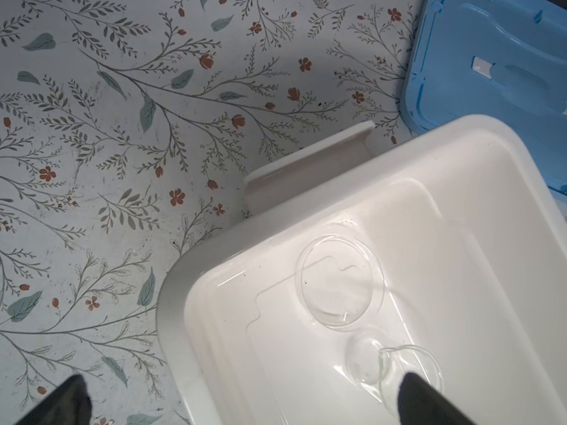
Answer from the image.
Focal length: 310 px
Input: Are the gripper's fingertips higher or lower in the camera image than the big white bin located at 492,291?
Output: Lower.
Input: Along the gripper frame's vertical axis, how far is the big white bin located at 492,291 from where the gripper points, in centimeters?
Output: Down 6.2 cm.
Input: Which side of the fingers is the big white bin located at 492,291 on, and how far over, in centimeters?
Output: Right 18.3 cm.
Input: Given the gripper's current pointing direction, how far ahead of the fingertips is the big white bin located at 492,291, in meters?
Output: About 0.116 m.
